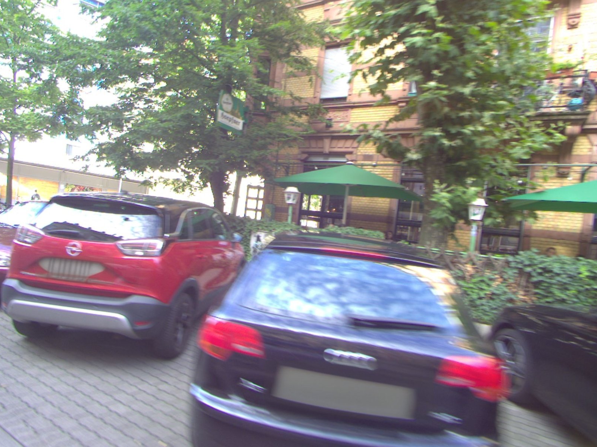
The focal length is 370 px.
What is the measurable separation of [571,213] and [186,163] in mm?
9778

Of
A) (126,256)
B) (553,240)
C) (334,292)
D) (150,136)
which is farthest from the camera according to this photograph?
(553,240)

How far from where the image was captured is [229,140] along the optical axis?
9346mm

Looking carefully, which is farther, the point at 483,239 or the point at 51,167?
the point at 51,167

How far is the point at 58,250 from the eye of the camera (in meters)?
3.14

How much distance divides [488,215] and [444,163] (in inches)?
53.0

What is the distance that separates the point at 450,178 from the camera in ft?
25.1

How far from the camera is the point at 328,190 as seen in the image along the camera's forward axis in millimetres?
11910

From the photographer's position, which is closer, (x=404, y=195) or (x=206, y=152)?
(x=206, y=152)

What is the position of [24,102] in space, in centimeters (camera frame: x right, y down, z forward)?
(-846, -357, 1113)

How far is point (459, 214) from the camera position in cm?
795

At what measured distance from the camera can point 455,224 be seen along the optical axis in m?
7.76

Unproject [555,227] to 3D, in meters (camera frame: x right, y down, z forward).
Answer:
(6.43, 0.09, 9.49)

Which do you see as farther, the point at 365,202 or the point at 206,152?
the point at 365,202

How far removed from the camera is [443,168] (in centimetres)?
793

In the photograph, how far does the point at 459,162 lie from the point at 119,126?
7.10 metres

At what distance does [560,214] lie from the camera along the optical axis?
9.46 metres

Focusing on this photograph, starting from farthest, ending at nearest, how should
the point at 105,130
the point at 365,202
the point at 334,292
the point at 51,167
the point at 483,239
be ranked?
the point at 51,167 → the point at 365,202 → the point at 483,239 → the point at 105,130 → the point at 334,292

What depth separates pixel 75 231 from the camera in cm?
316

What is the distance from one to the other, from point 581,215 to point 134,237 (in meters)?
10.2

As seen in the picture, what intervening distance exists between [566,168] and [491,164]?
335cm

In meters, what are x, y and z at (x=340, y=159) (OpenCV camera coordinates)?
(1.39, -2.06, 12.56)

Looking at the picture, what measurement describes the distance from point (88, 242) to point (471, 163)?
6664 mm
